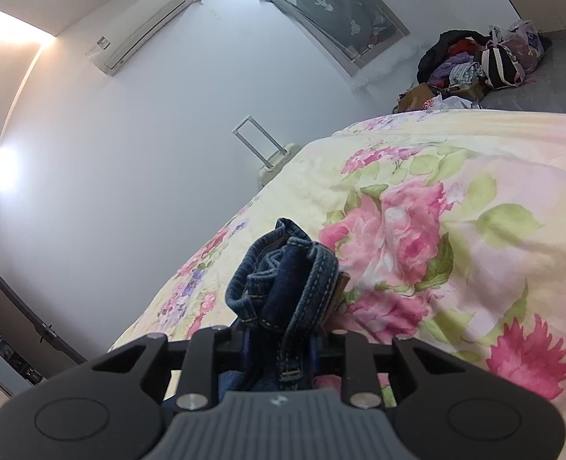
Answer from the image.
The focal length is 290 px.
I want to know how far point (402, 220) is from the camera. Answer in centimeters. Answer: 28.3 centimeters
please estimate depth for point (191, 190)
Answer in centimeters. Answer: 204.7 centimeters
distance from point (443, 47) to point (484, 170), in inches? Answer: 92.1 inches
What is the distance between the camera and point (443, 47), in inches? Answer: 68.4 inches
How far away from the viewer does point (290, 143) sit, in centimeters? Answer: 193.0 centimeters
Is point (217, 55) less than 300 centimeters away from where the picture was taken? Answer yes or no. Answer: Yes
